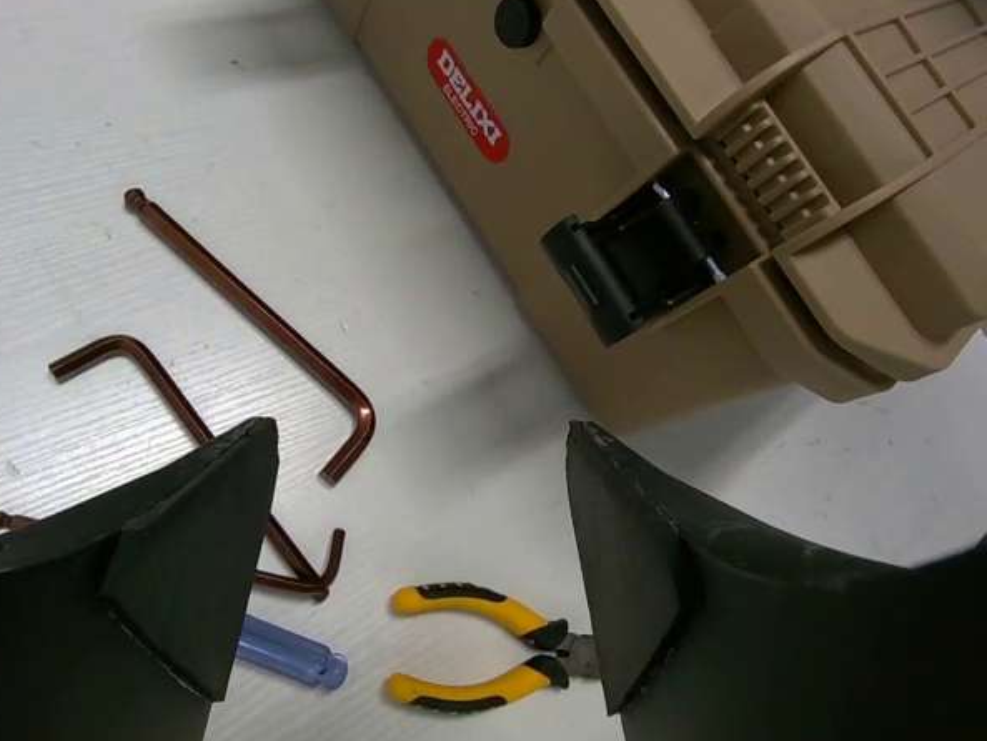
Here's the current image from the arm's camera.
the toolbox near (714, 159) side relative to gripper (left/right)	right
camera range to the toolbox near (714, 159)	253 mm
